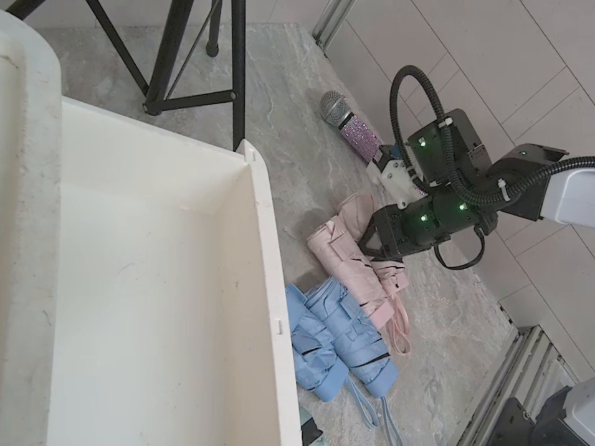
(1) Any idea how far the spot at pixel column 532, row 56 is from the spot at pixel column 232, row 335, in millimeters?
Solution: I get 658 millimeters.
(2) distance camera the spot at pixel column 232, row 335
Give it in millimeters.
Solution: 291 millimeters, roughly.
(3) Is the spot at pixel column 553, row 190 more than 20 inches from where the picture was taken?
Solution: Nope.
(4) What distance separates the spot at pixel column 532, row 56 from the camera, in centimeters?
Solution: The spot at pixel column 532, row 56 sits about 66.5 centimeters away.
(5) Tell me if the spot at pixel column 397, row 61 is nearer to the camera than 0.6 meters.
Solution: Nope.
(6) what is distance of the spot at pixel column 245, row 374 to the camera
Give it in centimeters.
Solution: 26.8 centimeters from the camera.
